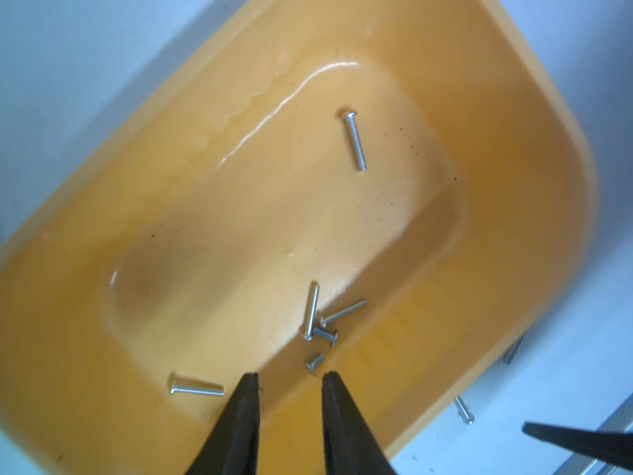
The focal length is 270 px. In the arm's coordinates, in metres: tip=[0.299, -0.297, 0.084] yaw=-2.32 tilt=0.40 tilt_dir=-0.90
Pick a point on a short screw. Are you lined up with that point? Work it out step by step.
Short screw: at (176, 388)
Spot straight below the gripper: (285, 309)
Offset right in the picture ≈ -0.068 m
Offset up in the picture ≈ -0.046 m
Picture right, in the arm's axes = (cos(yaw), sin(yaw)) = (cos(-2.32), sin(-2.32)) = (-0.681, -0.732)
Picture up, in the arm's axes = (-sin(yaw), cos(yaw)) = (0.732, -0.681)
Move = offset right * picture right + offset up * picture up = -0.068 * (-0.681, -0.732) + (-0.046) * (0.732, -0.681) = (0.013, 0.081) m
New position = tip + move = (0.299, -0.297) + (0.013, 0.081) = (0.312, -0.216) m
Length of the move = sqrt(0.013^2 + 0.081^2) = 0.082 m
Lined up (within 0.02 m)? 0.082 >= 0.02, so no
